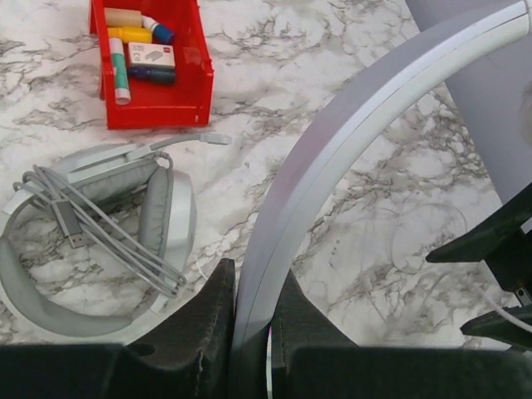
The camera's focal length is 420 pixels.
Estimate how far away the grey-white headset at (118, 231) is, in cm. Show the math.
Actual span ≈ 16.9 cm
Edges: (13, 197), (189, 254)
Span in pixels = √((189 - 13)² + (254 - 197)²) = 185 px
Distance from the camera = focal length · actual span / span in pixels = 420 · 16.9 / 185 = 38.4 cm
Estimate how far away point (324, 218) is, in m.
0.603
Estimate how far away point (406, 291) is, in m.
0.631
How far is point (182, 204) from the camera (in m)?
0.419
